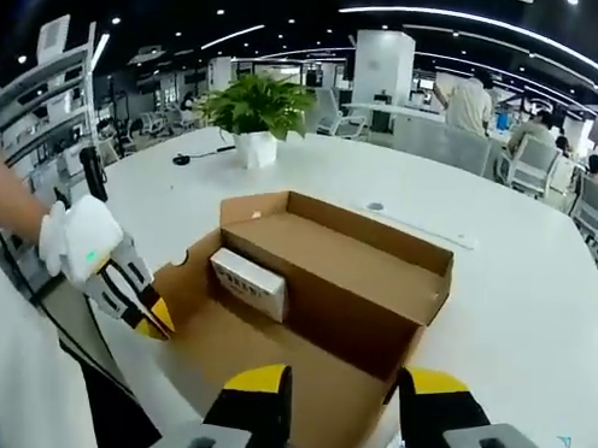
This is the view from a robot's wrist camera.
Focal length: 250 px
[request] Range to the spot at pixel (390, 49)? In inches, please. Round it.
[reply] 163 inches
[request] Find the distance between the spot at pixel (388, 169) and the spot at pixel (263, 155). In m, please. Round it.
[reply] 0.43 meters
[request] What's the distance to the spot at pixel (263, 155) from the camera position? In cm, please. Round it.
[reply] 84 centimeters
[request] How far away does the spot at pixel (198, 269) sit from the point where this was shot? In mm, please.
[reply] 331 millimeters
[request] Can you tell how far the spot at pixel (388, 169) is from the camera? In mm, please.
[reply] 831 millimeters
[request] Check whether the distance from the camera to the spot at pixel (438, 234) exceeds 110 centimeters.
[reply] no
